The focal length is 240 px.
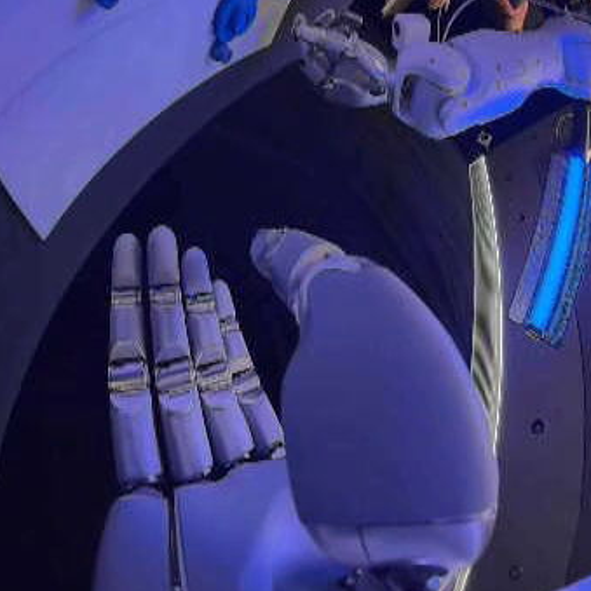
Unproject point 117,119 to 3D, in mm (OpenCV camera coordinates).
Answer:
(-157, -130, 156)

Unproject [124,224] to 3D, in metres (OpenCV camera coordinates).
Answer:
(-0.240, -0.086, 0.278)

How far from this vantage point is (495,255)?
5.109ft

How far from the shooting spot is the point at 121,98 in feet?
0.47

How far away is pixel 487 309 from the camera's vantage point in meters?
1.44

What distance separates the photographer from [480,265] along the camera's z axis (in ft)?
5.36

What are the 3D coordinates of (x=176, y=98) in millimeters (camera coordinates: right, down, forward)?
(-136, -187, 222)

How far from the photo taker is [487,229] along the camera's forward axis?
1.72 meters

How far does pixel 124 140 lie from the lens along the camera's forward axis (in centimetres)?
18.4

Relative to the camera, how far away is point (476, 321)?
4.783ft

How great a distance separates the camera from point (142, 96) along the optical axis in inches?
6.56

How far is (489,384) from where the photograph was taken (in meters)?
1.20
